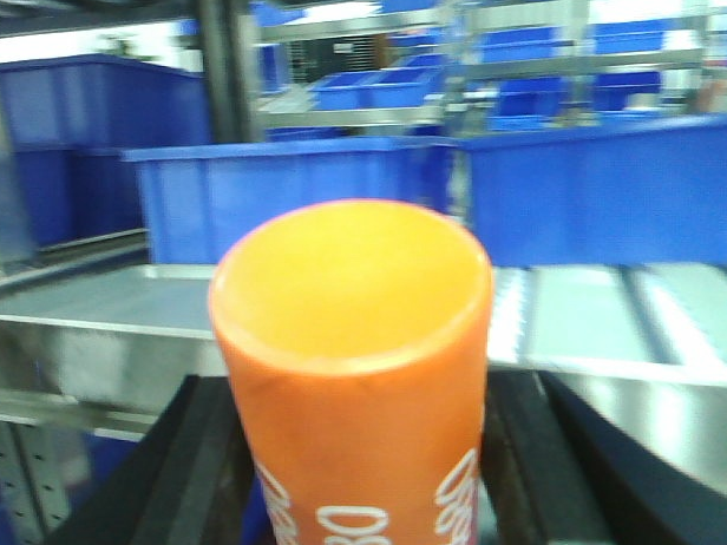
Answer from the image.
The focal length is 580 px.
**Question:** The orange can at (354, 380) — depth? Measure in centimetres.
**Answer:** The range from the camera to the orange can at (354, 380) is 7.5 centimetres.

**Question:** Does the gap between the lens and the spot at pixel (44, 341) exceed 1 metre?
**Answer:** no

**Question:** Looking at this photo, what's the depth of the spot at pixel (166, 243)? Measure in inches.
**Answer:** Measured from the camera, the spot at pixel (166, 243) is 30.1 inches away.

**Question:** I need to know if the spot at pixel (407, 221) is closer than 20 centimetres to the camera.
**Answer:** yes

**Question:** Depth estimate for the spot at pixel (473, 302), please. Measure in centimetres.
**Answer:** The spot at pixel (473, 302) sits 8.1 centimetres from the camera.

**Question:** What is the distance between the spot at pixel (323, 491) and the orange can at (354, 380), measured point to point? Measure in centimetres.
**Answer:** A straight line from the spot at pixel (323, 491) to the orange can at (354, 380) would be 2.3 centimetres long.

